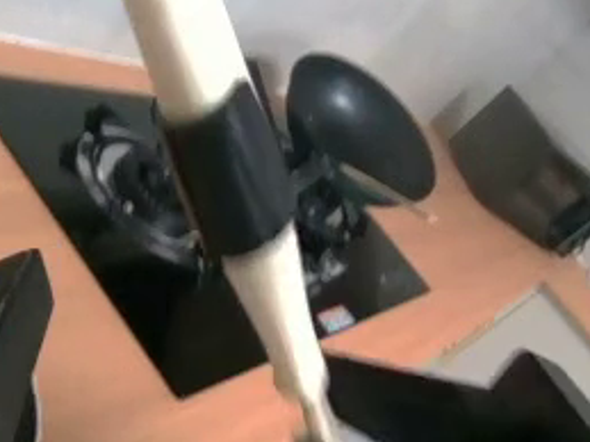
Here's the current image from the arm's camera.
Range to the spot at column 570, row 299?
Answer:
173.0cm
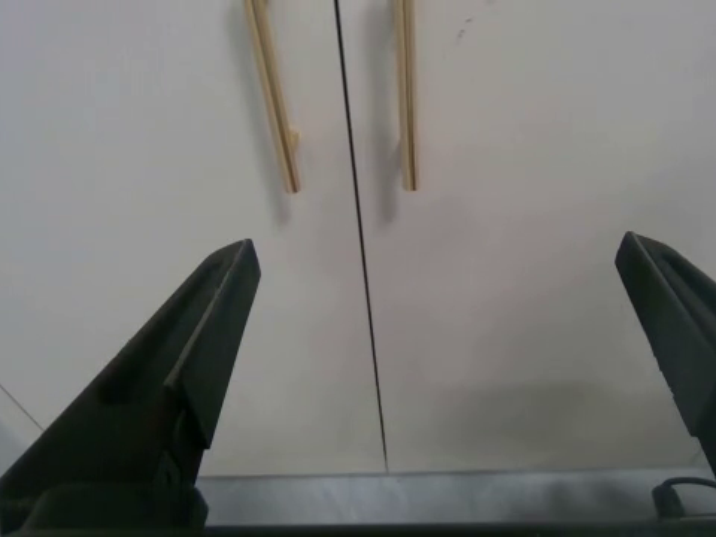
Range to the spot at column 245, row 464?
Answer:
63.8cm
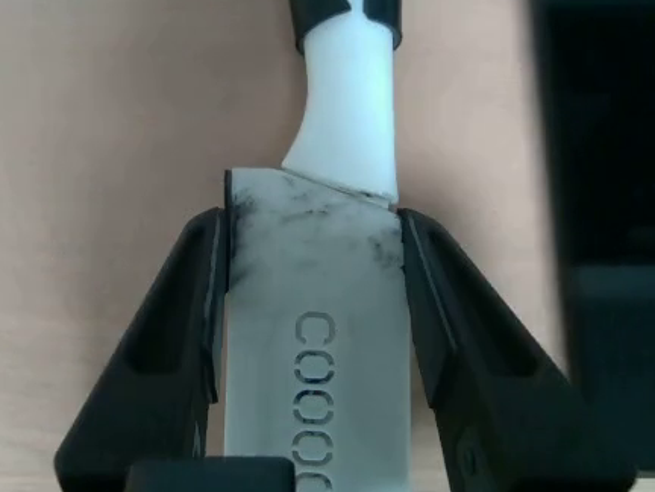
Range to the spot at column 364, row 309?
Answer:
11.8cm
